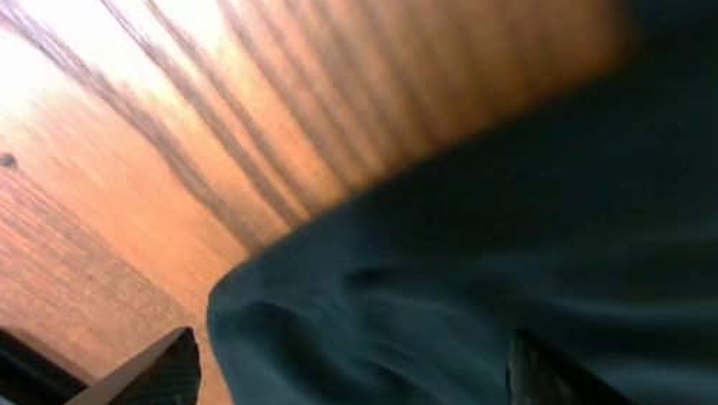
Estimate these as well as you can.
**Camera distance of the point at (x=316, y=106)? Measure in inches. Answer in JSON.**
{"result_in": 4}

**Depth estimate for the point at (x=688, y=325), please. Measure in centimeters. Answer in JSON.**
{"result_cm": 12}

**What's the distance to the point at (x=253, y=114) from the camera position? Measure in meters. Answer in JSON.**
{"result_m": 0.10}

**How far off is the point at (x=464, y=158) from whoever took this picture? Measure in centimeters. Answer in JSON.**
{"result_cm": 10}

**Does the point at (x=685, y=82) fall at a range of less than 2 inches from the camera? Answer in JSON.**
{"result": false}

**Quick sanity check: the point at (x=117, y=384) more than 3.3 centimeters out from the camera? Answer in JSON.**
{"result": true}

